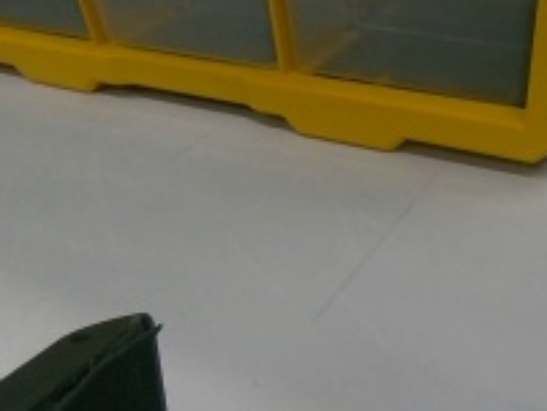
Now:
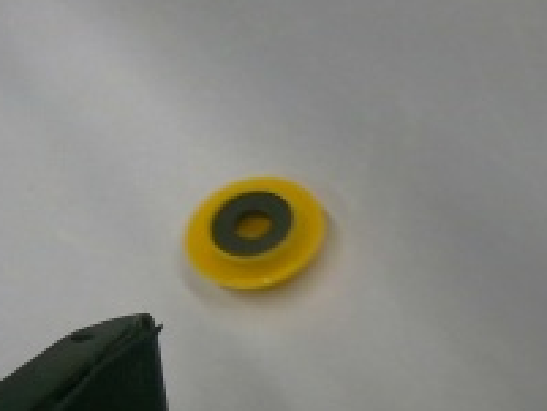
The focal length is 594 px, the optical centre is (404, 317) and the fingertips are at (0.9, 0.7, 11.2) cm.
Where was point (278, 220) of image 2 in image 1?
out of view
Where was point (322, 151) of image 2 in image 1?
out of view
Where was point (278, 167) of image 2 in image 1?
out of view
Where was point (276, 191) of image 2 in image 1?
out of view
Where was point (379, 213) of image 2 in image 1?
out of view
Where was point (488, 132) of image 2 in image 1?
[70, 232]
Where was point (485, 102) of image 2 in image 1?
[70, 218]
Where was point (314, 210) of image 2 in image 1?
out of view
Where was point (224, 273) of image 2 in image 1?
out of view
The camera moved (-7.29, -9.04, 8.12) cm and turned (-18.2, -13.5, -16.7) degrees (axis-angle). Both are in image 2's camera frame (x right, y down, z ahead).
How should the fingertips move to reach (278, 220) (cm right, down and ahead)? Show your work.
Same point in image 1: out of view, so can't triangulate
Depth by eye ≈ 12.5 cm
Right of the camera = (x − centre x) × depth / focal length = (278 − 404) × 12.5 / 594 = -2.7 cm
Down from the camera = (y − centre y) × depth / focal length = (220 − 317) × 12.5 / 594 = -2.0 cm
From the fingertips = (right, down, depth) − fingertips = (-2.7, -2.0, 12.5) − (0.9, 0.7, 11.2) = (-3.6, -2.7, 1.3) cm
Would closing now pinch that exact spot? no
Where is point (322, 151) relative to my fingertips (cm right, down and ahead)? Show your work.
Same point in image 1: out of view, so can't triangulate
Depth by eye ≈ 14.6 cm
Right of the camera = (x − centre x) × depth / focal length = (322 − 404) × 14.6 / 594 = -2.0 cm
Down from the camera = (y − centre y) × depth / focal length = (151 − 317) × 14.6 / 594 = -4.1 cm
From the fingertips = (right, down, depth) − fingertips = (-2.0, -4.1, 14.6) − (0.9, 0.7, 11.2) = (-2.9, -4.8, 3.4) cm
Would closing now pinch that exact spot? no
